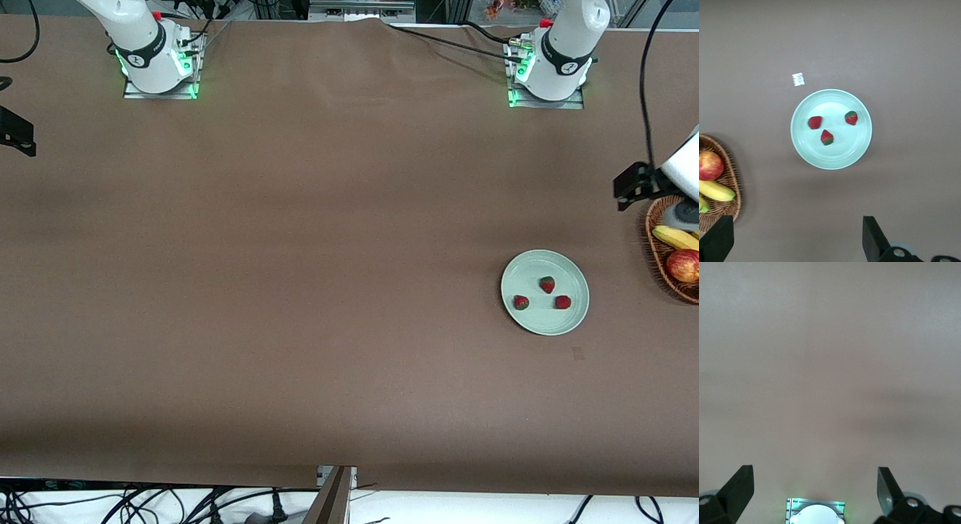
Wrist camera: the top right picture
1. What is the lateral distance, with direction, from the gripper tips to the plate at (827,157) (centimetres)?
4.8 cm to the right
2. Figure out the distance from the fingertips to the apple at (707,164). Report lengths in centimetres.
44.9 cm
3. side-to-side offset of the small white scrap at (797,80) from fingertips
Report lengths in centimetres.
2.8 cm to the left
